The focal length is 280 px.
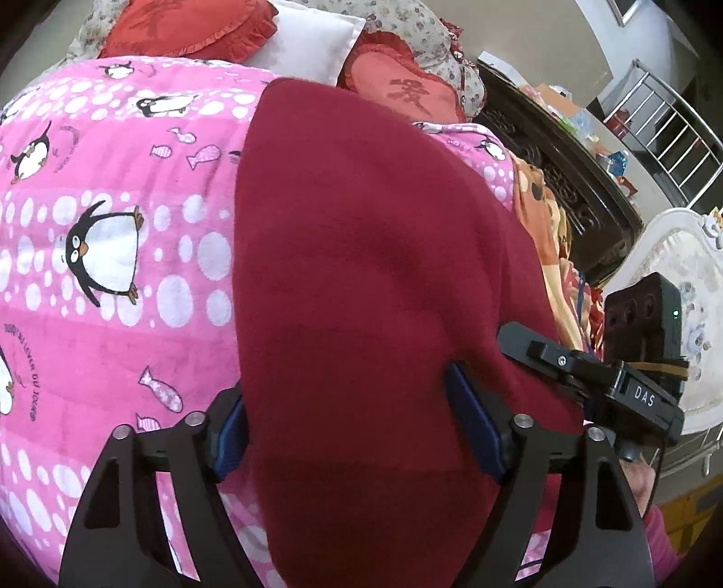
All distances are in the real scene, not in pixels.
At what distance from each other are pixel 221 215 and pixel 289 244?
48mm

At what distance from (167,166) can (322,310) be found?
0.116 metres

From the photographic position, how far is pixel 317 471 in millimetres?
80

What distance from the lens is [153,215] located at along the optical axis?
0.340 feet

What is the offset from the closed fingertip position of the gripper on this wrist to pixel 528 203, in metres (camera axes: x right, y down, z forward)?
(0.255, -0.173, 0.213)

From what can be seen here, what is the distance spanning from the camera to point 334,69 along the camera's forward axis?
48.8 centimetres

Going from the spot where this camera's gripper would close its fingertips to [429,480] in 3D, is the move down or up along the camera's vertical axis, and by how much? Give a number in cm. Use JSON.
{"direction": "down", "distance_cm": 3.8}

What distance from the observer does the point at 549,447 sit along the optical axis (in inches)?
2.31

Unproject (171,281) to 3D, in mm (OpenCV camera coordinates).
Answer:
(-85, -7, 107)

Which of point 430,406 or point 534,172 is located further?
point 534,172

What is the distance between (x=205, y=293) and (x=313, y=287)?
0.186ft

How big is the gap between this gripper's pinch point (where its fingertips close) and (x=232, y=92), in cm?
22.3

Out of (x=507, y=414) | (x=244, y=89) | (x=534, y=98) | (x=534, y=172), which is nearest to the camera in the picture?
(x=507, y=414)

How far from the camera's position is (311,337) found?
93mm

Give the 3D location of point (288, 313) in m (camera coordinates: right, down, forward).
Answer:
(-0.024, 0.006, 0.093)

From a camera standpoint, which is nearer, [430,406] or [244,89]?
[430,406]

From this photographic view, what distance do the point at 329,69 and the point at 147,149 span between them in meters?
0.571

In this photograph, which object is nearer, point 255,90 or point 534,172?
point 255,90

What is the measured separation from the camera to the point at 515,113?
79.0 centimetres

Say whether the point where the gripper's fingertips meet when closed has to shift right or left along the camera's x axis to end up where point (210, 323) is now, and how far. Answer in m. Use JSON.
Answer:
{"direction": "left", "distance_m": 0.067}

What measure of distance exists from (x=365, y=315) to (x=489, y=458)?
0.065 m

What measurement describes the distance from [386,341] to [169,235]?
10.9 cm

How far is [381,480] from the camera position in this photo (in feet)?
0.280

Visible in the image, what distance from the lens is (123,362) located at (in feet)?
0.299

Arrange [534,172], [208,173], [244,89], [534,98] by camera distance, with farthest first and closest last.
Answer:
1. [534,98]
2. [534,172]
3. [244,89]
4. [208,173]

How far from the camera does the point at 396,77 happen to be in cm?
54.7

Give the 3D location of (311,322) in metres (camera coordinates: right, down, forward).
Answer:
(-0.016, 0.009, 0.094)
